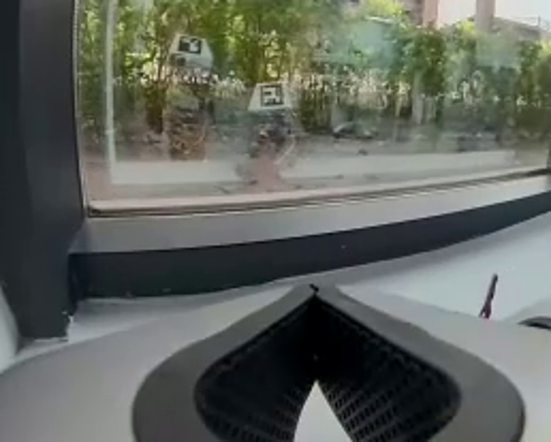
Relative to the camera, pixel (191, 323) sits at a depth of 9.3 cm.
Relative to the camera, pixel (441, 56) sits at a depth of 39.0 cm.
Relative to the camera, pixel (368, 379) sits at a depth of 8.9 cm.
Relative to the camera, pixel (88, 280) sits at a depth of 29.3 cm.
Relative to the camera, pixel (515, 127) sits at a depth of 49.5 cm.
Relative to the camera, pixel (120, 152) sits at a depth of 34.0 cm.
